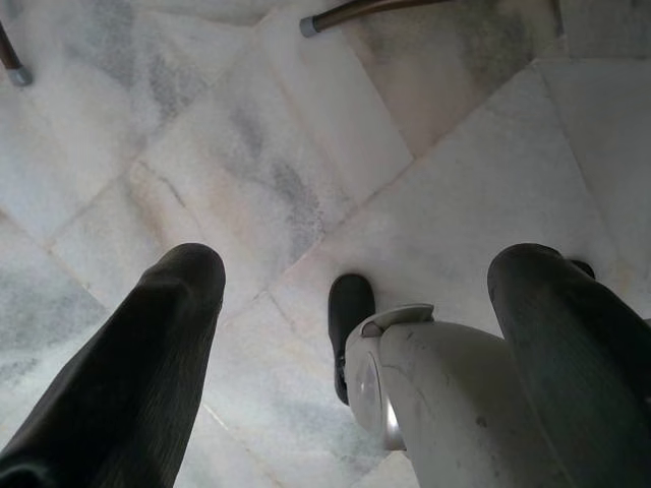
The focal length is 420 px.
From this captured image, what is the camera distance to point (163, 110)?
0.60m

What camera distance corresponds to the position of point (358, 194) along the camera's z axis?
60.6 cm

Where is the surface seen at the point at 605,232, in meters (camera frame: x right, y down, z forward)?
(0.404, -0.016, 0.611)

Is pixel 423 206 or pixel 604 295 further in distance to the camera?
pixel 423 206

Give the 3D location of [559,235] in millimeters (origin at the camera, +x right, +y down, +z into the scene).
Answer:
(337, -12, 611)

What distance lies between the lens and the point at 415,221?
60.8 centimetres

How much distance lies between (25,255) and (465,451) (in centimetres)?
68.5

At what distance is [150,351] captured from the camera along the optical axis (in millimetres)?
64

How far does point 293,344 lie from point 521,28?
0.56 metres

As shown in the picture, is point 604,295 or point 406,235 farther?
point 406,235

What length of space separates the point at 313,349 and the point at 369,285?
0.12 m

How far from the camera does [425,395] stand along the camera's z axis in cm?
18.2

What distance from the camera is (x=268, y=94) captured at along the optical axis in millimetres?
600

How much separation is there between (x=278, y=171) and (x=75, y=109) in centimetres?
30.4

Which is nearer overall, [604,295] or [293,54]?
[604,295]

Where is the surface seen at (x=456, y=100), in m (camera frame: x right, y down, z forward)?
(0.183, -0.207, 0.603)

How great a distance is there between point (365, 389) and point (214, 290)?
24.0 centimetres

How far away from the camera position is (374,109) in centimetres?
60.2

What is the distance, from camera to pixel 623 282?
0.62m

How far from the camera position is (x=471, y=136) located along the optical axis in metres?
0.60

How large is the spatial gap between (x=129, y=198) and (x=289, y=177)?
0.23 meters
